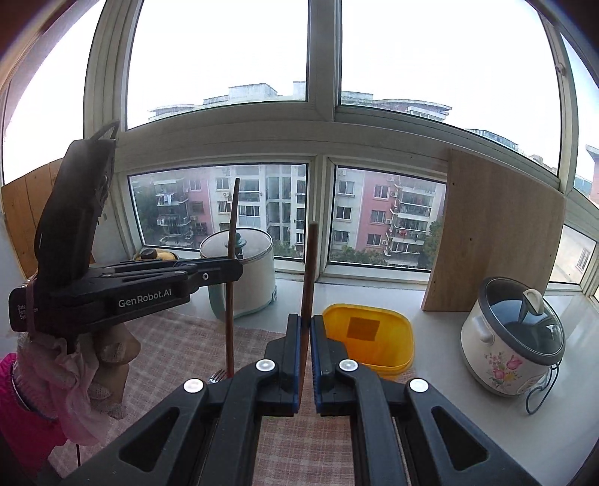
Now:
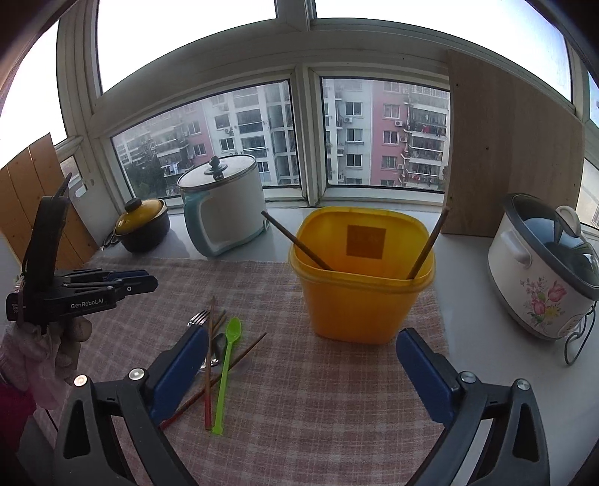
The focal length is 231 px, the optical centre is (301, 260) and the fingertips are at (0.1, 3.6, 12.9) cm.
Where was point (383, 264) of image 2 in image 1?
[374, 344]
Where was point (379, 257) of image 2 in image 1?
[372, 340]
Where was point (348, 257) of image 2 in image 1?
[348, 338]
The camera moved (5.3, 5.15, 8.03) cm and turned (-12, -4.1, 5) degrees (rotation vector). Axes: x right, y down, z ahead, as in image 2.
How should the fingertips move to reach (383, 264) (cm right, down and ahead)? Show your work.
Same point in image 1: (374, 344)
Lens distortion: too large to triangulate
Estimated depth ~ 30.4 cm
Right of the camera ~ 11.3 cm
Down from the camera ~ 0.6 cm
Offset = (right, down, depth) - fingertips = (11.3, 0.6, 30.4) - (0.1, 3.6, 12.9) = (11.2, -3.0, 17.5) cm
Between the fingers? no
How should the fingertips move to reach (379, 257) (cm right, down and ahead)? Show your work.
Same point in image 1: (372, 340)
Lens distortion: too large to triangulate
Estimated depth ~ 30.1 cm
Right of the camera ~ 10.6 cm
Down from the camera ~ -0.4 cm
Offset = (right, down, depth) - fingertips = (10.6, -0.4, 30.1) - (0.1, 3.6, 12.9) = (10.5, -4.0, 17.2) cm
Between the fingers? no
